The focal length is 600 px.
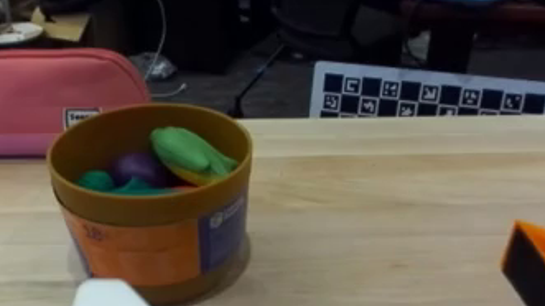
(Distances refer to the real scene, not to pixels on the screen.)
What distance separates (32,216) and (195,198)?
0.216m

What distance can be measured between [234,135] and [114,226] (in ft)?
0.395

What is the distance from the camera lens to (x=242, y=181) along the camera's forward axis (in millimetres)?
403

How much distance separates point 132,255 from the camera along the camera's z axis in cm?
38.3

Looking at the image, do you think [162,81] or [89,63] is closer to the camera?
[89,63]

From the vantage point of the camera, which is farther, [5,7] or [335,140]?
[5,7]

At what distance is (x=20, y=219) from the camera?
1.652 ft

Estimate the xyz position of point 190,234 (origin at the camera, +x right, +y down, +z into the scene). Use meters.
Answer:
(-0.053, 0.053, 0.382)

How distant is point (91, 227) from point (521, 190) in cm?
39.1

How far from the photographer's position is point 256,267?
17.93 inches

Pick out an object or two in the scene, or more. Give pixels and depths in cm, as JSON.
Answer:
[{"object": "pink pouch", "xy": [27, 102], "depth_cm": 57.4}]

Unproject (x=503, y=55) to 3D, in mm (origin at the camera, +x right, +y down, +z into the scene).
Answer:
(1307, -548, 3577)

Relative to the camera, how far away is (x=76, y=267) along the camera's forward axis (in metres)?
0.449

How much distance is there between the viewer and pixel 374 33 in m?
2.262

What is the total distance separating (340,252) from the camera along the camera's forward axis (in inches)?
18.70

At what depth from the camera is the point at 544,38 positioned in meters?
3.778

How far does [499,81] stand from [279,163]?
117.5 centimetres

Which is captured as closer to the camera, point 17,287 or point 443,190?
point 17,287
